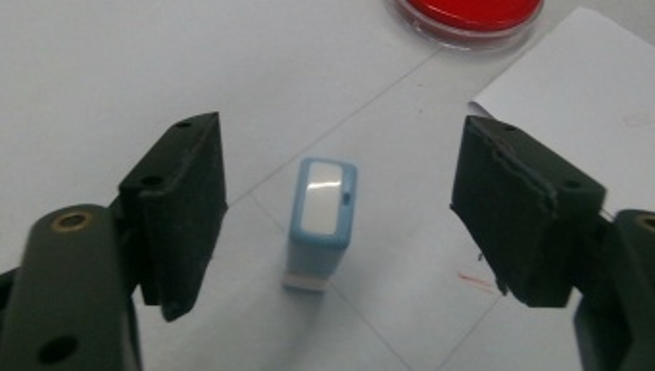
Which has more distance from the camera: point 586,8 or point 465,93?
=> point 586,8
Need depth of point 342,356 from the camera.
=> about 13.9 centimeters
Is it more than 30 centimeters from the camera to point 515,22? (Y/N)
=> N
